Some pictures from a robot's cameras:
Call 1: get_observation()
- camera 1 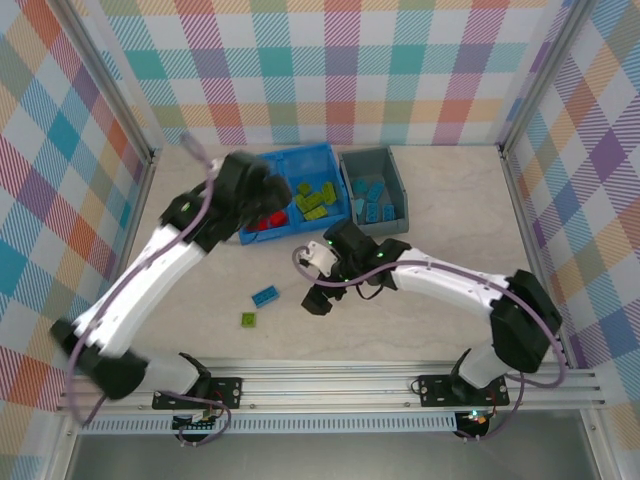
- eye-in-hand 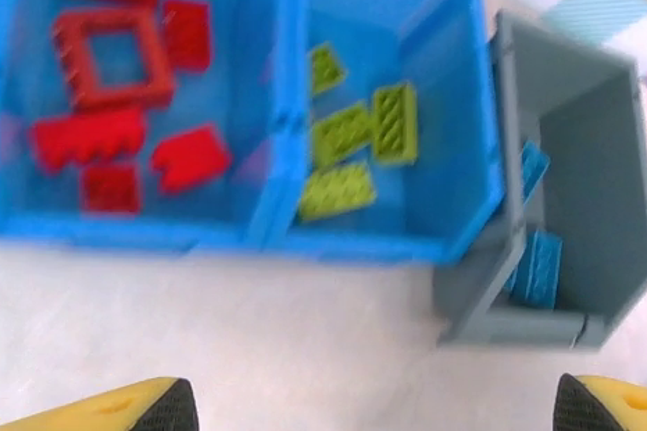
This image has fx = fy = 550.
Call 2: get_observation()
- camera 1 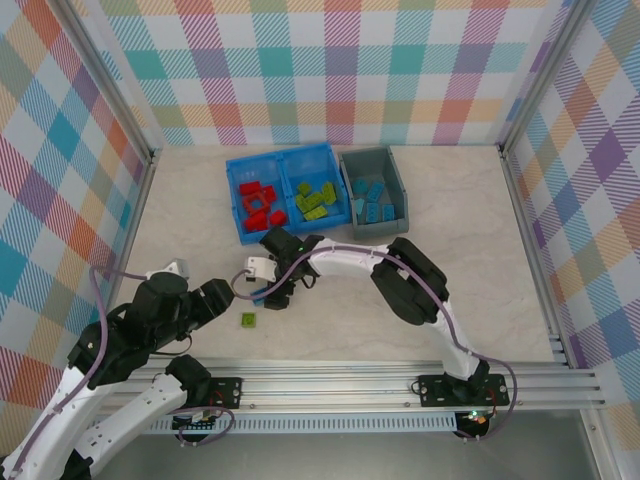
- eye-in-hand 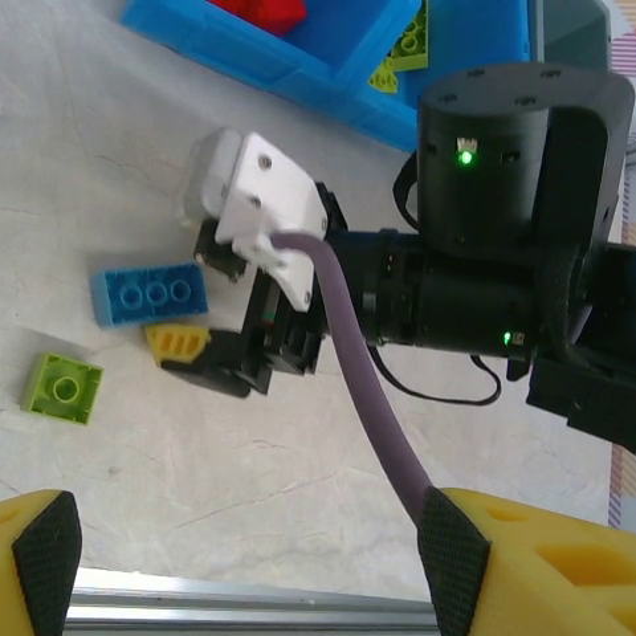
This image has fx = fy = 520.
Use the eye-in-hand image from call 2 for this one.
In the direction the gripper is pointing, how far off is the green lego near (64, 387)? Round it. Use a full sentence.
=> The green lego near (64, 387) lies ahead of the gripper tips, along the gripper axis, by 16 cm.
